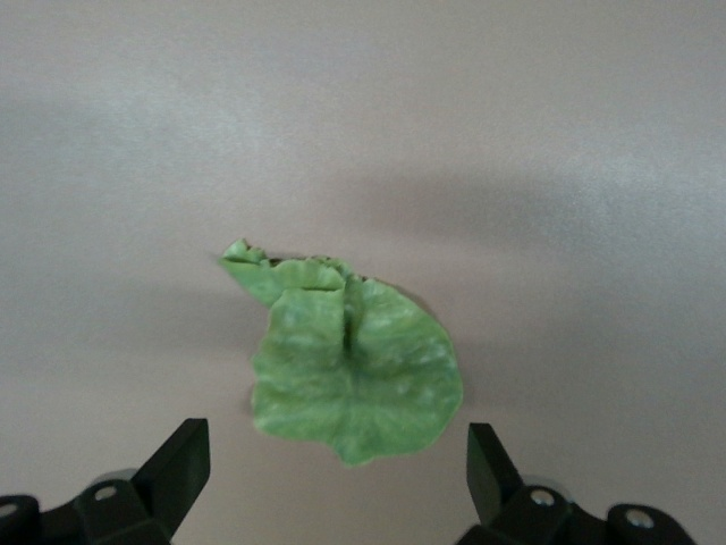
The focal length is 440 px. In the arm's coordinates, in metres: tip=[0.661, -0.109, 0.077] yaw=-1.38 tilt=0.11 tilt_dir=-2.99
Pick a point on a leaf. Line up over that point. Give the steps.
Leaf: at (351, 363)
Where the gripper would land: (347, 370)
Gap right in the image ≈ 0.003 m
Gap up in the image ≈ 0.003 m
Image right, in the arm's axes = (cos(yaw), sin(yaw)) = (cos(-1.38), sin(-1.38)) = (0.190, -0.982)
Image up, in the arm's axes = (-sin(yaw), cos(yaw)) = (0.982, 0.190)
Move = gap right * image right + gap up * image up = 0.003 * (0.190, -0.982) + 0.003 * (0.982, 0.190) = (0.004, -0.002) m
Target = tip + move = (0.661, -0.109) + (0.004, -0.002) = (0.665, -0.111) m
Distance to move = sqrt(0.004^2 + (-0.002)^2) = 0.004 m
Lined up before moving (within 0.02 m)? 0.004 < 0.02, so yes
